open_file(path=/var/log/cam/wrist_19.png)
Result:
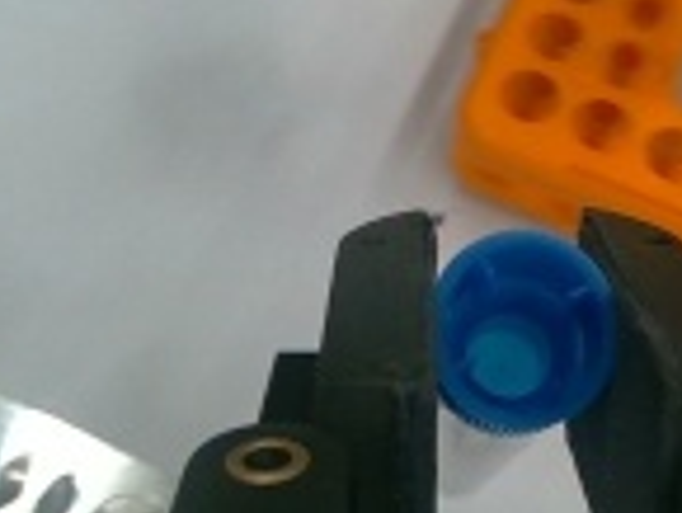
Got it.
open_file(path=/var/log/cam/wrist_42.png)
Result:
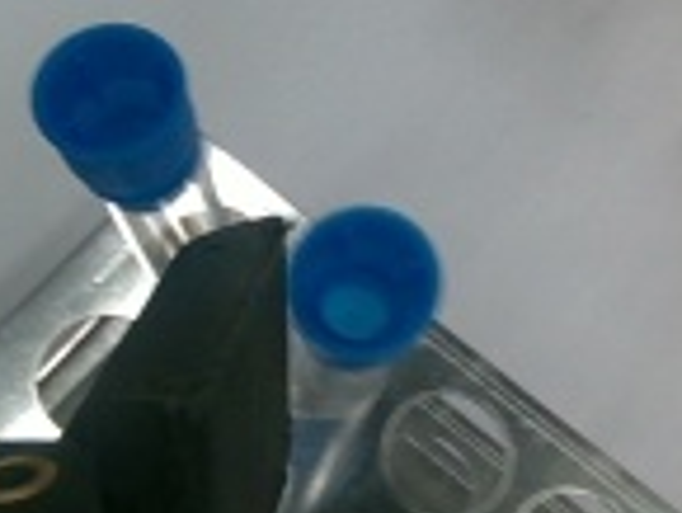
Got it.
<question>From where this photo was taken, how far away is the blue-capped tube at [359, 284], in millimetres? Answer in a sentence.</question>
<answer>Looking through the camera, the blue-capped tube at [359, 284] is about 86 mm away.</answer>
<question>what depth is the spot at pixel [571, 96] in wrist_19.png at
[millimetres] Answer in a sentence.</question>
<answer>The z-distance from the camera to the spot at pixel [571, 96] in wrist_19.png is 292 mm.</answer>
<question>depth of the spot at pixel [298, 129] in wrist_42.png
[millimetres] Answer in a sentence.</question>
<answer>From the lens, the spot at pixel [298, 129] in wrist_42.png is about 251 mm away.</answer>
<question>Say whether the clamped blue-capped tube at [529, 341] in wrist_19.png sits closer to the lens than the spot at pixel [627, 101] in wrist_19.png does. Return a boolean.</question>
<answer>True</answer>
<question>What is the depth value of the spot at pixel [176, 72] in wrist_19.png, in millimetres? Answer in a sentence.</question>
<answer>The camera depth at the spot at pixel [176, 72] in wrist_19.png is 354 mm.</answer>
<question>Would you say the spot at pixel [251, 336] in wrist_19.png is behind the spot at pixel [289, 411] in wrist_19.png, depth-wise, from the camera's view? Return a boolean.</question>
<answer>True</answer>
